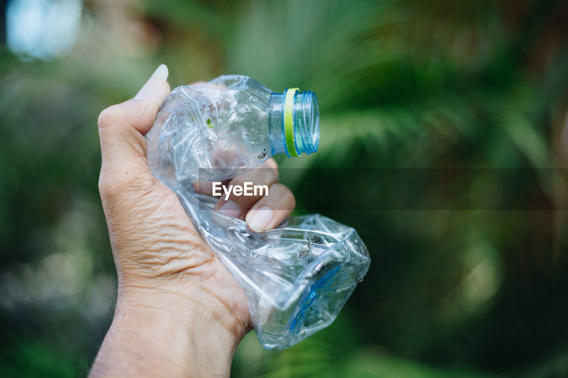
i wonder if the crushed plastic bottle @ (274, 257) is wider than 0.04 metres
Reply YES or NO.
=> YES.
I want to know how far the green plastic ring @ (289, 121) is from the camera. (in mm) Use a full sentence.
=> The green plastic ring @ (289, 121) lies at roughly 165 millimetres from the camera.
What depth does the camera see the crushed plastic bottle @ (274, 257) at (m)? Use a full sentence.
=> The crushed plastic bottle @ (274, 257) has a depth from the camera of 0.186 metres.
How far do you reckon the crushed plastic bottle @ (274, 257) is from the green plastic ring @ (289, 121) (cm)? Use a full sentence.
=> As the crow flies, the crushed plastic bottle @ (274, 257) to the green plastic ring @ (289, 121) is 6.3 centimetres.
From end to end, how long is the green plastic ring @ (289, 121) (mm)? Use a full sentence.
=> In the real world, the longest dimension of the green plastic ring @ (289, 121) is about 28 millimetres.
